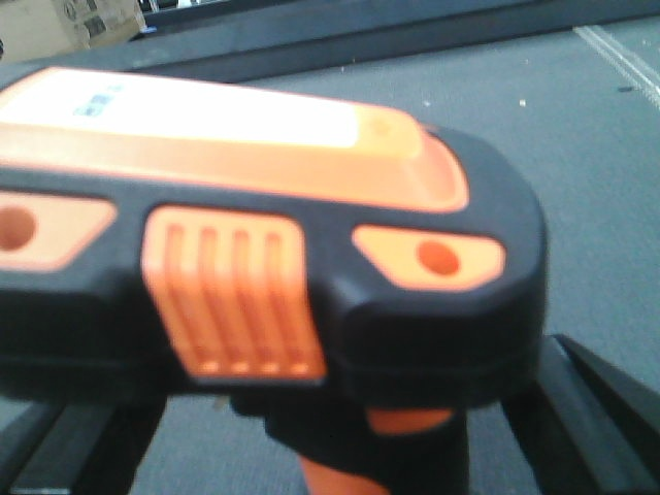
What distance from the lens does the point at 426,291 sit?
67 millimetres

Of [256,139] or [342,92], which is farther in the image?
[342,92]

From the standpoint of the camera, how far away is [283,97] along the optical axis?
95 mm

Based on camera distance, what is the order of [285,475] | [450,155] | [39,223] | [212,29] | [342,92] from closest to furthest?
[39,223], [450,155], [285,475], [342,92], [212,29]

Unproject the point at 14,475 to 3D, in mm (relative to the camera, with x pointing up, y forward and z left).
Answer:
(-34, 71, 43)

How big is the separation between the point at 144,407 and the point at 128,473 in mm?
11

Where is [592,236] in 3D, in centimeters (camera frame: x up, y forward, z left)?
(-0.3, 31.5, -16.4)

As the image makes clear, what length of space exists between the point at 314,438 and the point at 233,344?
0.185ft

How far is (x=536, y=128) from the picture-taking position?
444 millimetres

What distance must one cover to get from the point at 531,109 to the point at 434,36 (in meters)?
0.242

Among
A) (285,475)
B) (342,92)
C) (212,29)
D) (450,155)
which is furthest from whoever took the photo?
(212,29)

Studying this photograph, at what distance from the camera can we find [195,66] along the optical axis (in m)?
0.735

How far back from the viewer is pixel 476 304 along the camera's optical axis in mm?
64

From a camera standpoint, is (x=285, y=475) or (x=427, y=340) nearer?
(x=427, y=340)

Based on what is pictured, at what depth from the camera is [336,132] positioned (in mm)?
79

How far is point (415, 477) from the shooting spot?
3.81 inches

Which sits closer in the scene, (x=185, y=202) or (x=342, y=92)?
(x=185, y=202)

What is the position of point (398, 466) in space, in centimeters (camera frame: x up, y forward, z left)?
(-4.6, 10.2, -1.5)

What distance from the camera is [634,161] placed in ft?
1.218

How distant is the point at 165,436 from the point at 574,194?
0.975 feet

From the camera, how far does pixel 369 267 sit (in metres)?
0.070

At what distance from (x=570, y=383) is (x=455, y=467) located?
0.027 m

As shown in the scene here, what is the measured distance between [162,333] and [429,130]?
0.055 m
